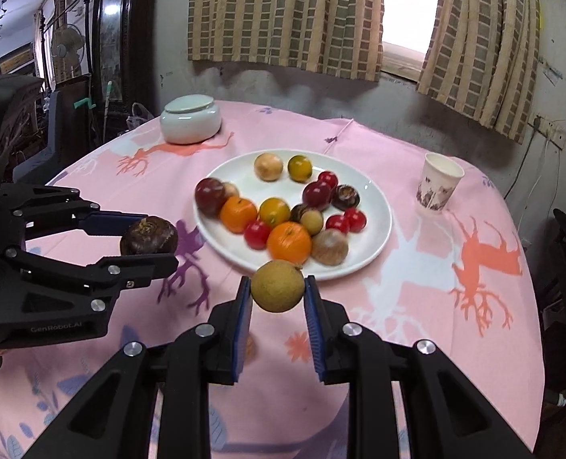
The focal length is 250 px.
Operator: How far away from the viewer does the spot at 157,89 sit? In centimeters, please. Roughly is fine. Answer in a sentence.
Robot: The estimated depth of the spot at 157,89 from the camera is 124 cm.
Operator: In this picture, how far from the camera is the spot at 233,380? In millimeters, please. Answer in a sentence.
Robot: From where the picture was taken, the spot at 233,380 is about 68 mm away.
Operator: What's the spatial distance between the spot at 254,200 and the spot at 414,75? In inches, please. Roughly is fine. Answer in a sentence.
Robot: A straight line from the spot at 254,200 to the spot at 414,75 would be 34 in long.
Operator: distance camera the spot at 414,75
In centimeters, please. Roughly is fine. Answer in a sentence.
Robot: From the lens, the spot at 414,75 is about 71 cm away.
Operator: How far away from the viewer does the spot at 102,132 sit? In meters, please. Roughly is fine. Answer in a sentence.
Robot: In this image, the depth of the spot at 102,132 is roughly 1.29 m.
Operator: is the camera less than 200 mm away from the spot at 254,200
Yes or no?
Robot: No
